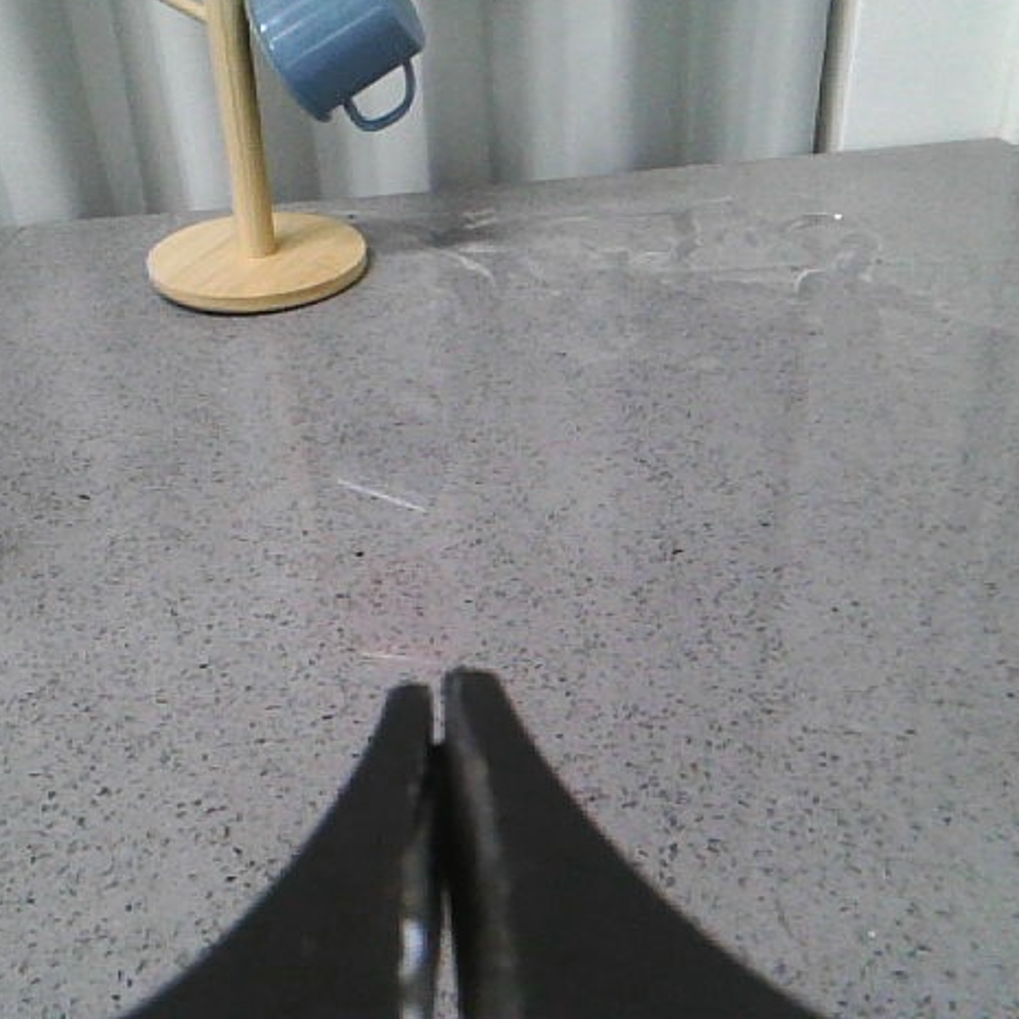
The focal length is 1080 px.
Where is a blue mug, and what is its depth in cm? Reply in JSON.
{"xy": [336, 27], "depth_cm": 52.4}
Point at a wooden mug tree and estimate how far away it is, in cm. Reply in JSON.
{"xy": [253, 261], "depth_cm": 61.3}
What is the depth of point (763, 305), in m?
0.55
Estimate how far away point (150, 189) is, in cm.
75.2
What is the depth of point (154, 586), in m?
0.38
